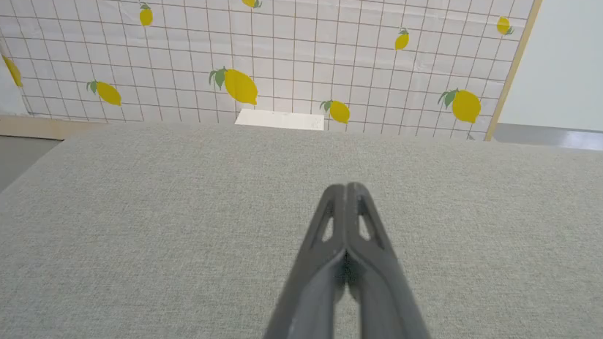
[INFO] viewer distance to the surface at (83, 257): 10.3 inches.
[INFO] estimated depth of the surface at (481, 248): 10.5 inches.
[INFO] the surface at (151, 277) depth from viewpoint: 9.7 inches.
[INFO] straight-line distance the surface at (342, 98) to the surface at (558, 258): 28.3 inches.
